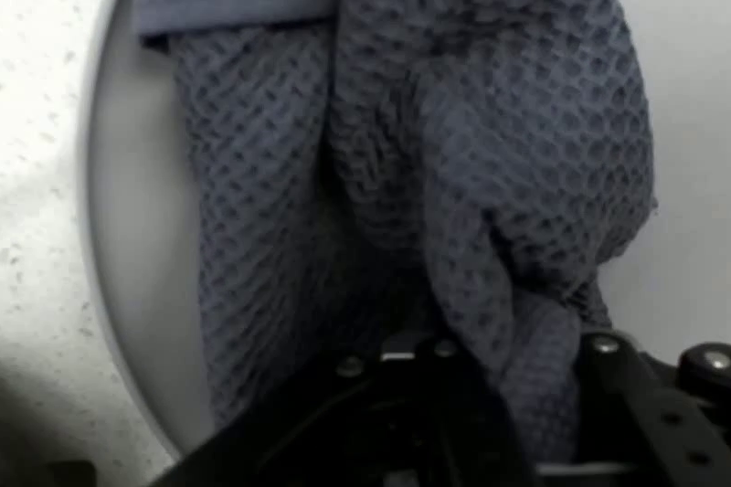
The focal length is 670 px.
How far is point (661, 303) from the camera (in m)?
0.189
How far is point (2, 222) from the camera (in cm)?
17.7
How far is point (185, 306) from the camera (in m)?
0.178
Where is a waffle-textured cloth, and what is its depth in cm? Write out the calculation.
Pixel: (411, 91)
Endpoints: (200, 193), (651, 193)
Apparent size = 651 - 200 = 451 px
Real size ≈ 9.4 cm
Distance = focal length · real size / apparent size = 670 · 9.4 / 451 = 14.0 cm
